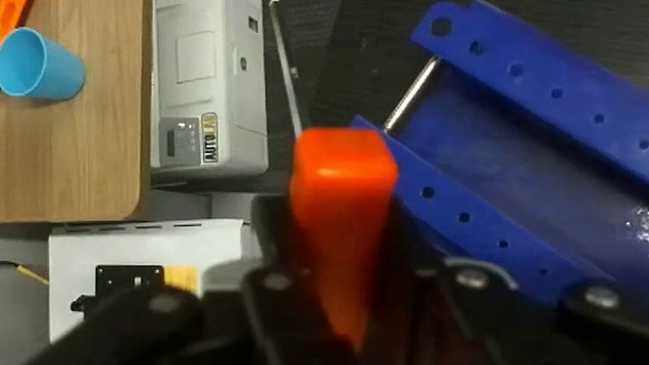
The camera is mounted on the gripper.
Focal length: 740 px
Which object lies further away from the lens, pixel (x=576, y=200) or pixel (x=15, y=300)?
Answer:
Pixel (x=15, y=300)
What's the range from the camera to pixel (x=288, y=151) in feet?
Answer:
About 5.4 ft
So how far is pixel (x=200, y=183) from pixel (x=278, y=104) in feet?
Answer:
About 0.8 ft
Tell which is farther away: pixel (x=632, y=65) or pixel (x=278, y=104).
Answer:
Pixel (x=278, y=104)
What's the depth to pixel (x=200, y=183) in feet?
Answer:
About 5.4 ft
